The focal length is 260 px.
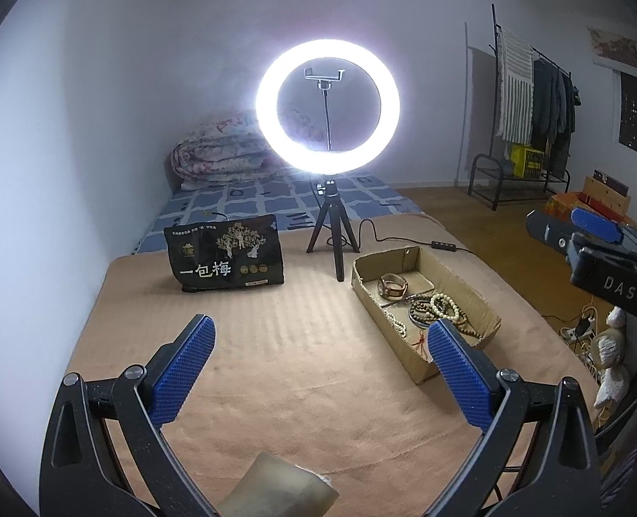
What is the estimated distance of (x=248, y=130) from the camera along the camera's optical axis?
40.50 inches

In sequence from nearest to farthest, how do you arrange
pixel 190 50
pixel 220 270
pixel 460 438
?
pixel 460 438
pixel 220 270
pixel 190 50

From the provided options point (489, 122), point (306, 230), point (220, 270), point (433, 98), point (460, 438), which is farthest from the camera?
point (489, 122)

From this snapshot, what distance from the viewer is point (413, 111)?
1.604 m

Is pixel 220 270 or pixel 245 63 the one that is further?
pixel 245 63

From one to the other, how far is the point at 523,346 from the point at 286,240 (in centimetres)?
60.4

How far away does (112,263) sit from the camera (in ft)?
1.816

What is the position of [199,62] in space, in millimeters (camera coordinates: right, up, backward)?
(-716, 1155, -1088)

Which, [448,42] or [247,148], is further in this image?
[448,42]

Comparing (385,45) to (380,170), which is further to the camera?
(380,170)

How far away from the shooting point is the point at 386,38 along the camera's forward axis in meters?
1.248

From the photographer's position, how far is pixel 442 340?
99 mm

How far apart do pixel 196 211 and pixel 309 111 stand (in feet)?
3.415

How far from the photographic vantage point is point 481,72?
4.785 feet

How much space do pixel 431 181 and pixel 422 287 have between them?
5.932ft

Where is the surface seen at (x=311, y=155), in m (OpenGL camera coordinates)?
(-0.014, 0.189, -0.450)

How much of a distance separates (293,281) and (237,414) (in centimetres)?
29.8

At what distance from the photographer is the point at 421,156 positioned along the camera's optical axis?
1831mm

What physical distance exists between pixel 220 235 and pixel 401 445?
1.503 ft

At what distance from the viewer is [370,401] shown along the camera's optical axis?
1.019 feet

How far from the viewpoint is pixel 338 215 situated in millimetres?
517

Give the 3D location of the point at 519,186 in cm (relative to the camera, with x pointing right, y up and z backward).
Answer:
(208.2, 71.0, -200.9)

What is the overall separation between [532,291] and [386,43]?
1.756m
